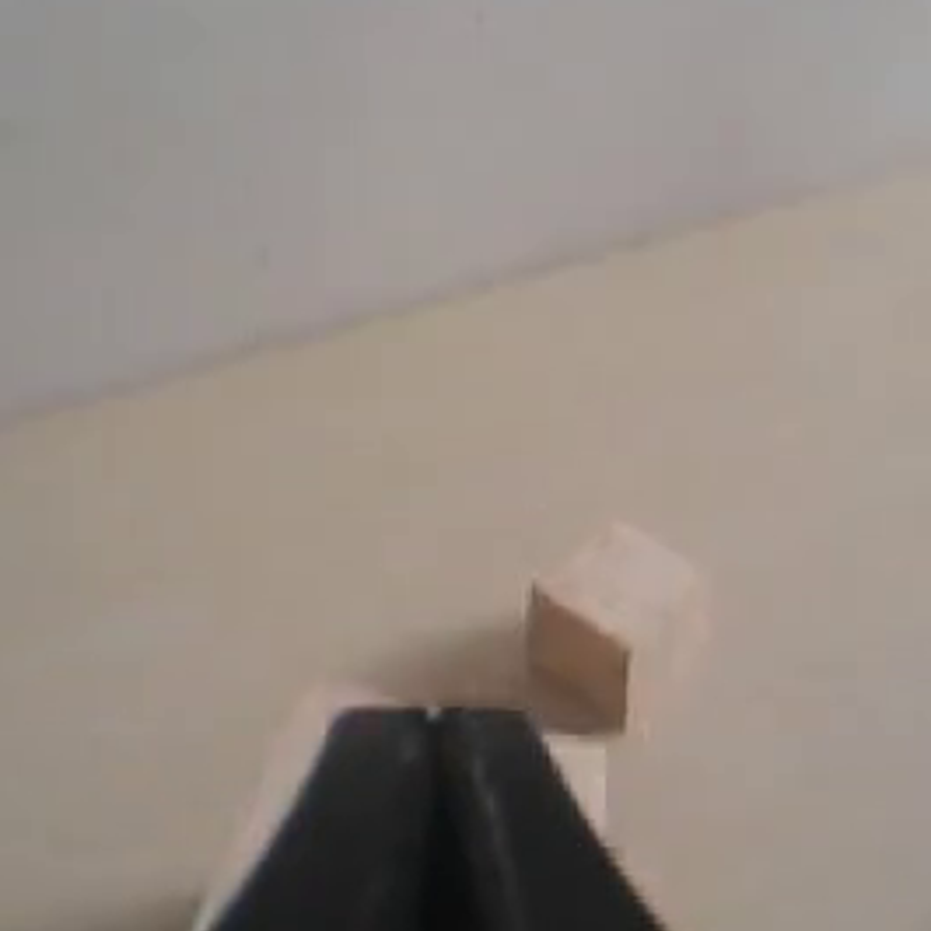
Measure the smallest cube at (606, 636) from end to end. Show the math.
True span ≈ 5.4 cm
Edges: (568, 692), (667, 547)
Span in the image = √((667 − 568)² + (692 − 547)²) = 176 px
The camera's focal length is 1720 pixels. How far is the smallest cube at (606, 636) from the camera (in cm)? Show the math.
Depth = focal length × true span / span in the image = 1720 × 5.4 / 176 = 52.8 cm
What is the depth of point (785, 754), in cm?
51.7
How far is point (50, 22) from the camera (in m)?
0.549
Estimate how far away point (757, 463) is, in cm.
61.4
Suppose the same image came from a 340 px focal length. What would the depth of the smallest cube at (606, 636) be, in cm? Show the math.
Depth = focal length × true span / span in the image = 340 × 5.4 / 176 = 10.4 cm
